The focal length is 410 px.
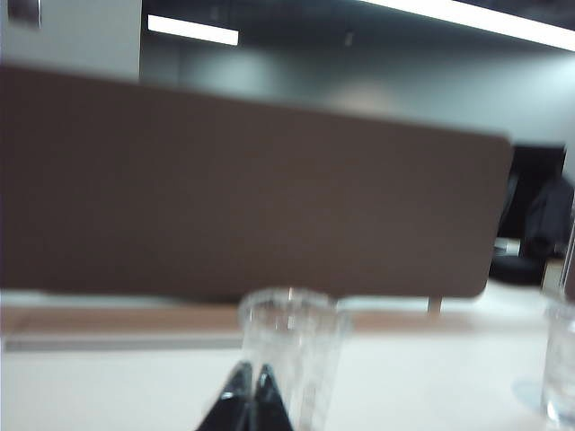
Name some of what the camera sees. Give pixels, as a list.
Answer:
- clear cup (292, 355)

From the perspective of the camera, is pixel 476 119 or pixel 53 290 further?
pixel 476 119

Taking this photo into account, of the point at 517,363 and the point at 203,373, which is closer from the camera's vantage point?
the point at 203,373

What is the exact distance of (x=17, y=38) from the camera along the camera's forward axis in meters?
1.317

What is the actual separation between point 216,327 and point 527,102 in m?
3.183

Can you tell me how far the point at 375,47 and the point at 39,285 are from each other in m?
3.155

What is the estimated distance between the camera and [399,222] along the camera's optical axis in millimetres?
747

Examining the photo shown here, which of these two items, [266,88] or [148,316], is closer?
[148,316]

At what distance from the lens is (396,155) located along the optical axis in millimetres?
713

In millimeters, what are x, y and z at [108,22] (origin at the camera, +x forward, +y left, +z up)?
(1449, 661, 686)

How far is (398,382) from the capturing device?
1.786ft

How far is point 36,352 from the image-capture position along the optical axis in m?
0.531

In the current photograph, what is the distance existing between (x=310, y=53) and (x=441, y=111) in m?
1.138

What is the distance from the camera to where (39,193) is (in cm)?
60.3

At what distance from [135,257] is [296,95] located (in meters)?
2.810

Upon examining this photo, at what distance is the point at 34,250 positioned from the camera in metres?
0.621

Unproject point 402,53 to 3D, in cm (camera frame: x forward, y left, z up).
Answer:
(323.6, -84.4, 129.0)

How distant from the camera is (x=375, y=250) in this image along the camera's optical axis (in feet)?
2.463
